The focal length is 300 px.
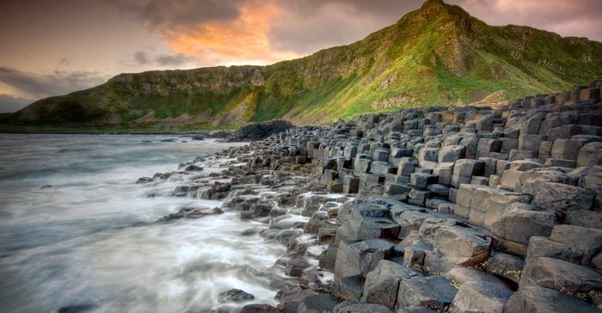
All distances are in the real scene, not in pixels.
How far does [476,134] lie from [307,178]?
881 cm

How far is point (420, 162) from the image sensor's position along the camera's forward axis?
12117mm

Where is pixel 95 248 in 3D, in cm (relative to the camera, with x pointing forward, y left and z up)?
(1045, 725, -325)

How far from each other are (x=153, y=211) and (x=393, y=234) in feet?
38.6

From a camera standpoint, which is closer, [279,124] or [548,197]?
[548,197]

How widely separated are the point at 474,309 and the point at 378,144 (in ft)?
40.1

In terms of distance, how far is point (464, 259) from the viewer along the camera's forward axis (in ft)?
17.2

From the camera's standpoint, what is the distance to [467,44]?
227 feet

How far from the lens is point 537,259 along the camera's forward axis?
165 inches

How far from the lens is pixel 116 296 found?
24.7 ft

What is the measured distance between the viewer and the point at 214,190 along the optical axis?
616 inches

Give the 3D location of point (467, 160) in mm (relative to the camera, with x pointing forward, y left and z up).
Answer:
(9820, -5503, -128)

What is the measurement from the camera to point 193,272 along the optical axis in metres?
8.58

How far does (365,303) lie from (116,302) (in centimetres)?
630

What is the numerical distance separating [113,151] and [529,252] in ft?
164

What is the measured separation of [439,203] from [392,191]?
5.78ft

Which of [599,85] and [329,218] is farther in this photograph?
[599,85]

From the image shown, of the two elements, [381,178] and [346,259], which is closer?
[346,259]

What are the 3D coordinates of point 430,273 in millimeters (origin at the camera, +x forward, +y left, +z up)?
(5516, -2404, -2164)

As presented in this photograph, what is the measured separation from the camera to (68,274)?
8633 mm

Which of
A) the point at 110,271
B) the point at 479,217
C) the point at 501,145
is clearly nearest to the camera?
the point at 479,217

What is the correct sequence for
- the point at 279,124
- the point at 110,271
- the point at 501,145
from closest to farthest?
the point at 110,271, the point at 501,145, the point at 279,124

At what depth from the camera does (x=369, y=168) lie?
14.0 metres
